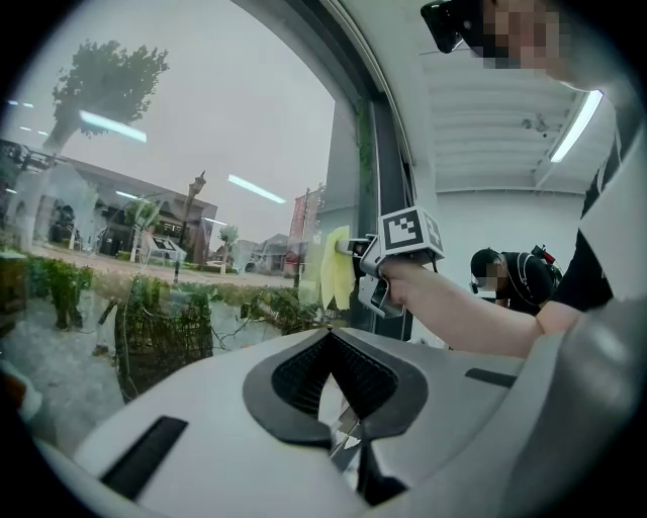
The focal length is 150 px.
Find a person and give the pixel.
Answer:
(517, 277)

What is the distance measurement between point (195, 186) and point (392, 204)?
0.734 m

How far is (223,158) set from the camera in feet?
0.988

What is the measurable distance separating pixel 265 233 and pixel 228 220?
10.2cm

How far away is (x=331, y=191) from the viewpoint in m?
0.607

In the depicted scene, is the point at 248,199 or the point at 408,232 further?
the point at 248,199

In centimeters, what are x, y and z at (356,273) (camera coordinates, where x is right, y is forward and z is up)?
(6.3, 30.9, -3.8)

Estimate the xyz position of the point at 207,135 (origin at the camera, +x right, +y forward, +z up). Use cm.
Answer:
(-29.6, 26.3, 30.2)

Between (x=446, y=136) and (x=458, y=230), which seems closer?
(x=446, y=136)

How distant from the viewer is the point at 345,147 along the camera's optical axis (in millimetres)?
702

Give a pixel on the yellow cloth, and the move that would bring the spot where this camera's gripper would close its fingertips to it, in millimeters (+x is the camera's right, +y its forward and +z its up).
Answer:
(334, 268), offset (10, 214, 25)

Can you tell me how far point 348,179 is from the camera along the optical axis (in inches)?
26.93

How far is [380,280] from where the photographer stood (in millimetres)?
229

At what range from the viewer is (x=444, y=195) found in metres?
2.099

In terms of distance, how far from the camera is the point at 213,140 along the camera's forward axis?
0.276 meters

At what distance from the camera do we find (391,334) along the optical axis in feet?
1.846

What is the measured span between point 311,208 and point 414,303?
1.456ft

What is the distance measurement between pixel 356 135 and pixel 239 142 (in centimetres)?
75.1

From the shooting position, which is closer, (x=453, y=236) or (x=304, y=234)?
(x=304, y=234)
